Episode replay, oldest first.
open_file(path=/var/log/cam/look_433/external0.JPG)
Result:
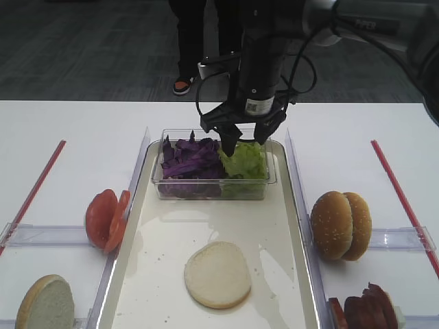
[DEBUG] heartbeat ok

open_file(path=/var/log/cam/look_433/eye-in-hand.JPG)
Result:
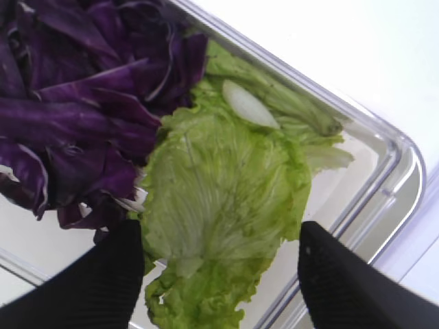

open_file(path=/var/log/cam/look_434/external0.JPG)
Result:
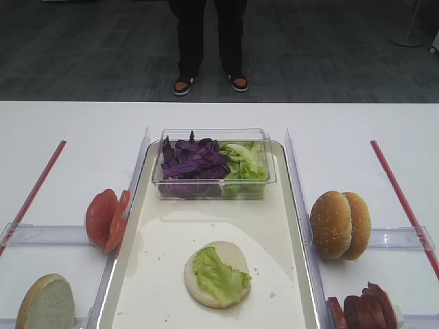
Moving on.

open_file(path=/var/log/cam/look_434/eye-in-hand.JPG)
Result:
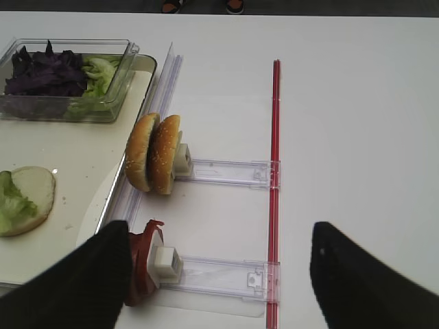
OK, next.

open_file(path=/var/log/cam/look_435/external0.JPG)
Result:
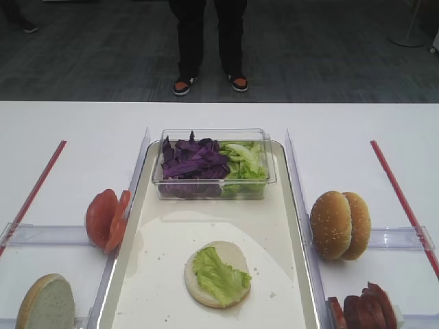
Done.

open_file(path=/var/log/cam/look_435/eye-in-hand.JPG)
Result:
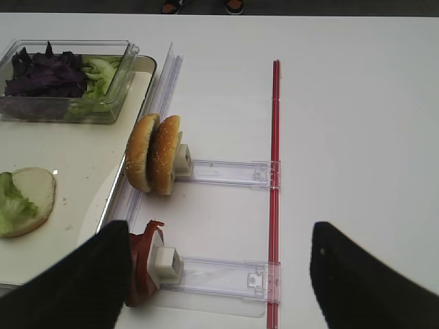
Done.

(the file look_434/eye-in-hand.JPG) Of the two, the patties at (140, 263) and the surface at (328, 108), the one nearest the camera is the patties at (140, 263).
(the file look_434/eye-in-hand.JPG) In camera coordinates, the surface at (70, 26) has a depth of 63.8 centimetres.
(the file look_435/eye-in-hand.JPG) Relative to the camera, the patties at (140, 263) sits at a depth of 29.2 centimetres.
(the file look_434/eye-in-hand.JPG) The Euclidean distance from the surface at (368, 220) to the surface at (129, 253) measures 32.1 centimetres.
